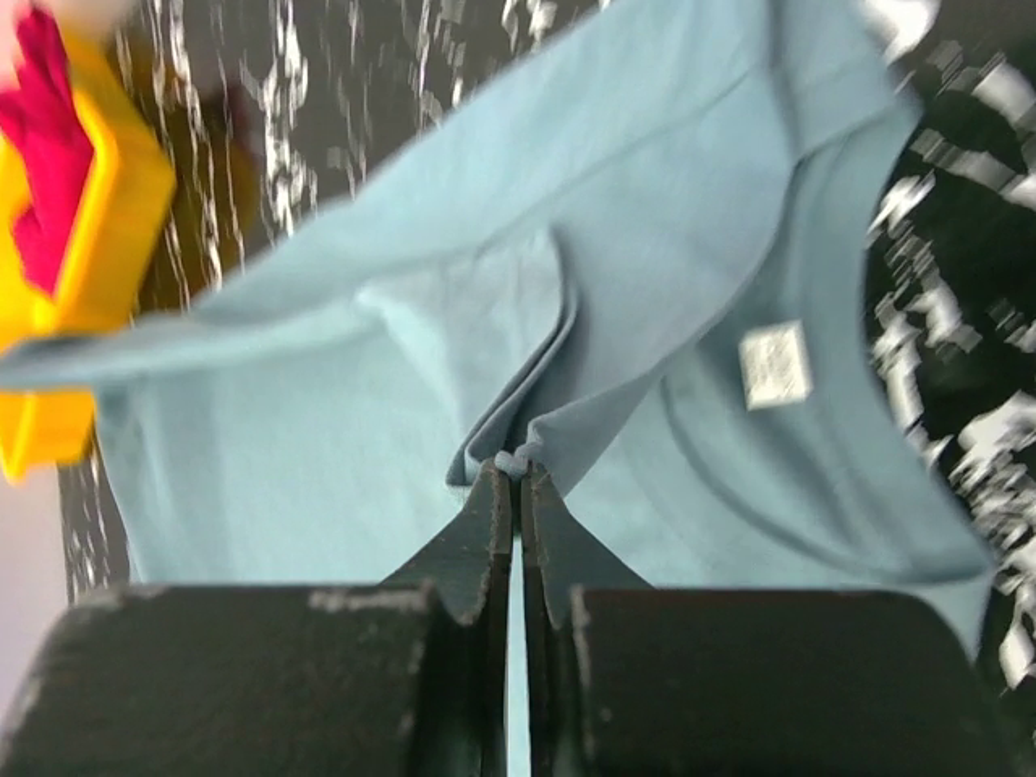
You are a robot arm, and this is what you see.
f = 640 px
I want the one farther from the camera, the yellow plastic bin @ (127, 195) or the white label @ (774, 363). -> I'd go with the yellow plastic bin.
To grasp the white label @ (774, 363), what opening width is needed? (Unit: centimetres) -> Approximately 2.1 cm.
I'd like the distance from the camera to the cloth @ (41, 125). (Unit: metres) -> I'd estimate 0.487 m.
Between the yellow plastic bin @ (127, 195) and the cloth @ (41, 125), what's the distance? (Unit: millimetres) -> I'd say 84 mm.
